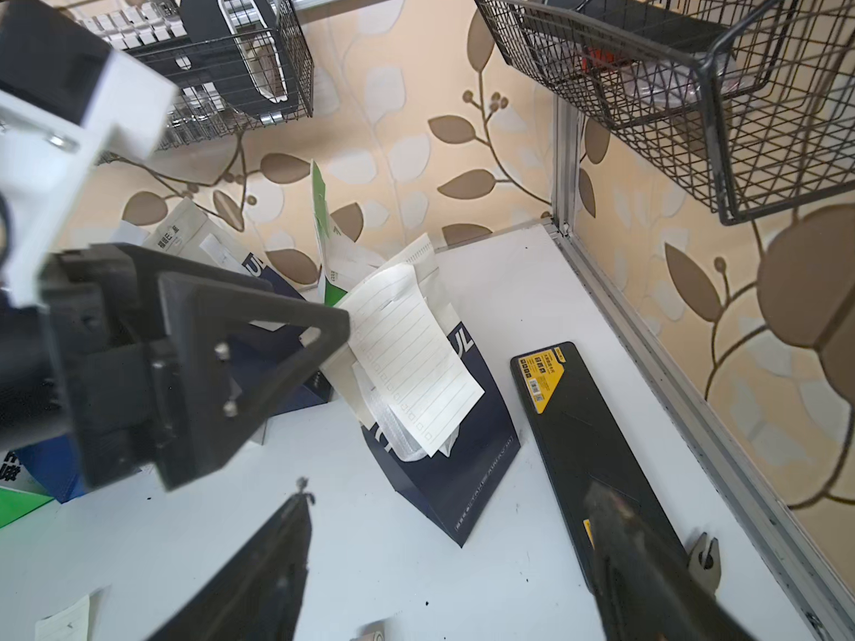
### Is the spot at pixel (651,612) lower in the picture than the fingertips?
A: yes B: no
A

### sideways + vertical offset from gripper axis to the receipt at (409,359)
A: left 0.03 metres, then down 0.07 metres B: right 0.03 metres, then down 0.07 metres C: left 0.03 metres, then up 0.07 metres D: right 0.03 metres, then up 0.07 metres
A

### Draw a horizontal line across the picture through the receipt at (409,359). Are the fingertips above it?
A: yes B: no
B

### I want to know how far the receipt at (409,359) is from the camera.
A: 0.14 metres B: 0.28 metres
B

